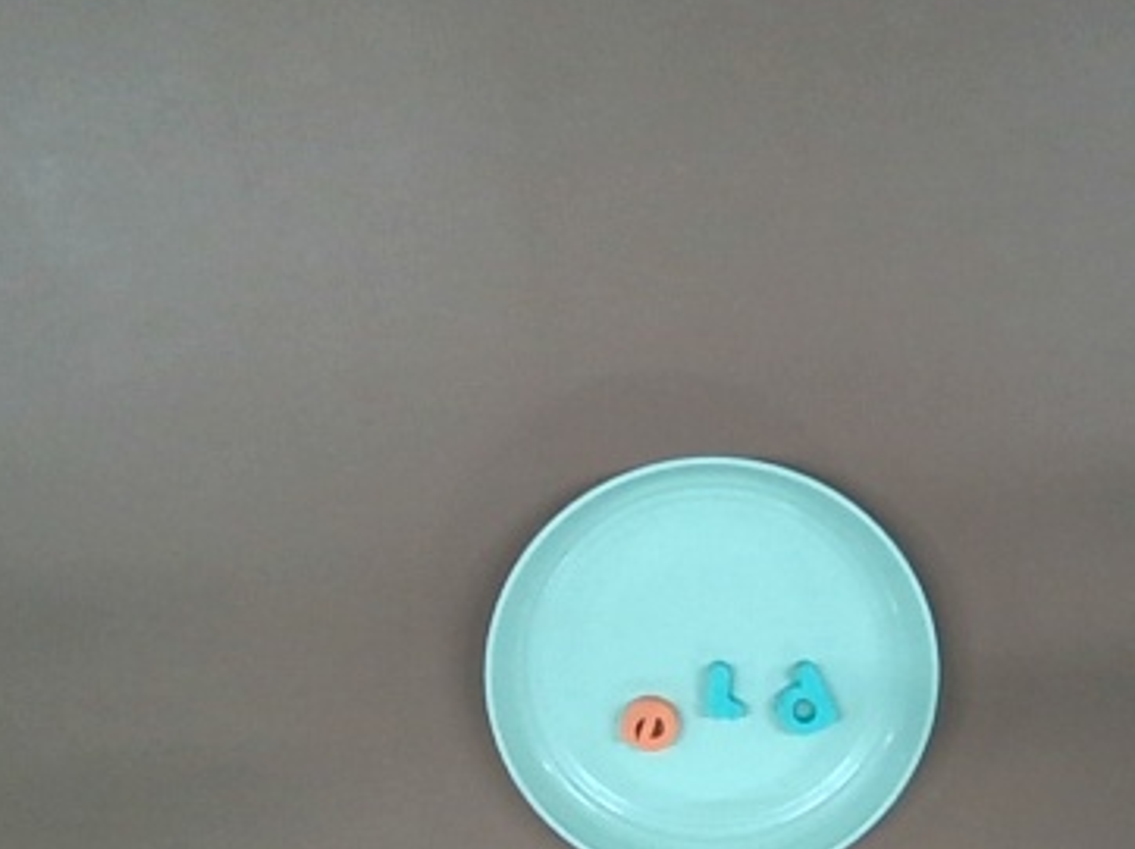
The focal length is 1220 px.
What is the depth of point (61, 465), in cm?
53.5
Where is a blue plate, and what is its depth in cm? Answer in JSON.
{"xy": [716, 587], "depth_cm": 54.1}
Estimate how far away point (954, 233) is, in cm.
50.6
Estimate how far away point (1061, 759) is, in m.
0.56
